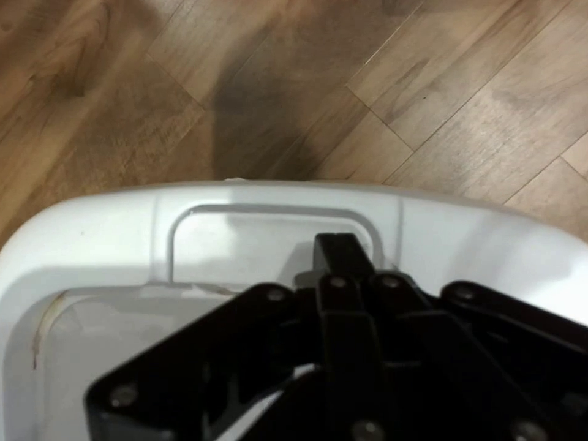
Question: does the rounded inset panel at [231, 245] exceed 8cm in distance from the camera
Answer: Yep

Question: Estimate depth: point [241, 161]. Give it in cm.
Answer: 77.9cm

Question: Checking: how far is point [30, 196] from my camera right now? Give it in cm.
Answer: 86.2cm

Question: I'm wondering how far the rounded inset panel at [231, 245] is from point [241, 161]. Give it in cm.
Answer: 60.8cm

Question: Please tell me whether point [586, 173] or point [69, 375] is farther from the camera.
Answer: Point [586, 173]

